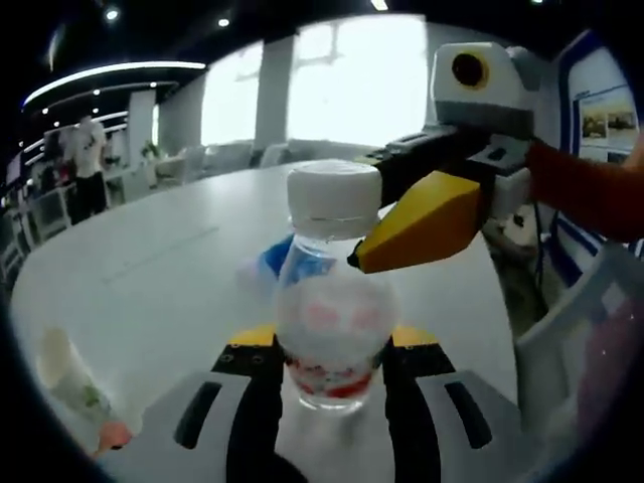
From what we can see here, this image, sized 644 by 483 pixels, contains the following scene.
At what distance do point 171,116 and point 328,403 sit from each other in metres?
6.455

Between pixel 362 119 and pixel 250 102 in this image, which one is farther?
pixel 250 102

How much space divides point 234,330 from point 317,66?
9.710 ft

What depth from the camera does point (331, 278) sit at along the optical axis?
0.076m

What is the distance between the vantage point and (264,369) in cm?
6.7

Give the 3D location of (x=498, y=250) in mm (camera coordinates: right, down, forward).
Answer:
(1232, 99, 1211)

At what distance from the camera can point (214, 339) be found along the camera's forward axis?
7.13 inches

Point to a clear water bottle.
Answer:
[332, 322]

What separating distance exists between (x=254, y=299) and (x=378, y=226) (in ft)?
0.730

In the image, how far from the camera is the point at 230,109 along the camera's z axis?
295.6 centimetres

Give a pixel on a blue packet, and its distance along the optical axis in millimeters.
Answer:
(270, 257), 265 millimeters

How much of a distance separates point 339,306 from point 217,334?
0.604 ft

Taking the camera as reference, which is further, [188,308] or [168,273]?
[168,273]

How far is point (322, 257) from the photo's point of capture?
7.5 centimetres

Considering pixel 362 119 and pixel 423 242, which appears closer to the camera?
pixel 423 242

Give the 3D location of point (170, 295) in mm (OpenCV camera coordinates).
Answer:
(-218, 80, 223)

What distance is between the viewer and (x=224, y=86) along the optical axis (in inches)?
111.19

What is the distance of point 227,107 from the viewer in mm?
2968

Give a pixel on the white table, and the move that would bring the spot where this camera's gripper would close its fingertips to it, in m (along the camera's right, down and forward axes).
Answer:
(151,252), offset (-0.343, -0.020, 0.180)

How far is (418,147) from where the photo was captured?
0.349 feet
